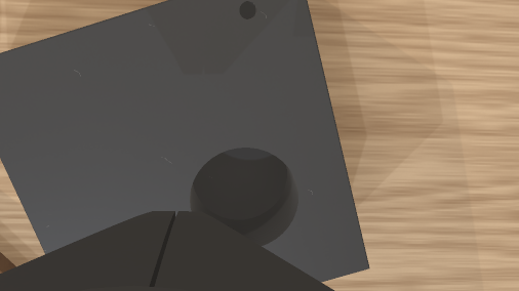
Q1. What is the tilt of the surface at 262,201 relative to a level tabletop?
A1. 0 deg

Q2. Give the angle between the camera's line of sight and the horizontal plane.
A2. 74 deg

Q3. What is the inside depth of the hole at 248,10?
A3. 3 mm

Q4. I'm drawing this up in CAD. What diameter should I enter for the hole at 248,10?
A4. 5 mm

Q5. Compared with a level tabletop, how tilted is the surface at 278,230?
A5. 89 deg

